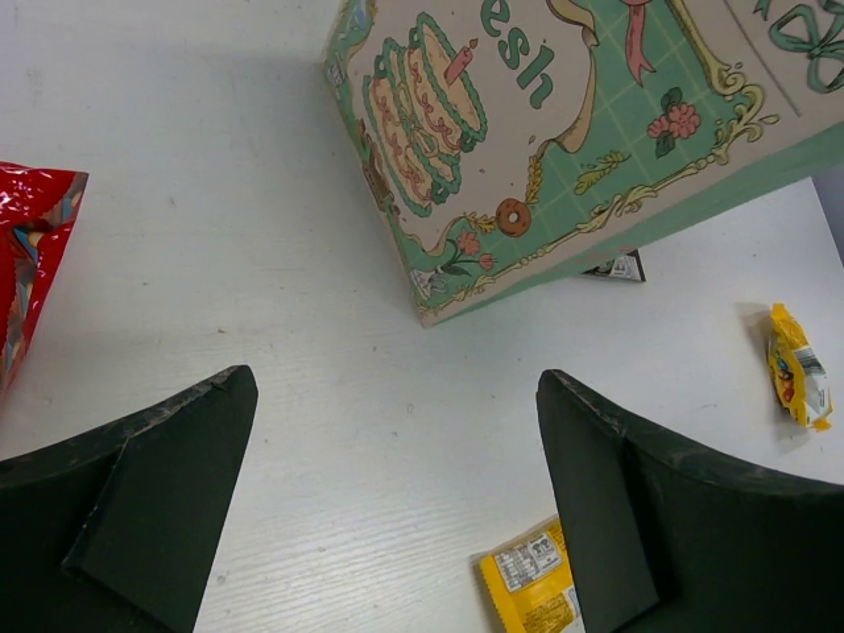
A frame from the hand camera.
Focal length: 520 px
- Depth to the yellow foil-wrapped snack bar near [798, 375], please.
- Somewhere near 49.9cm.
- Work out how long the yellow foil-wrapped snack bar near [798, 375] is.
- I make the yellow foil-wrapped snack bar near [798, 375] about 12.4cm.
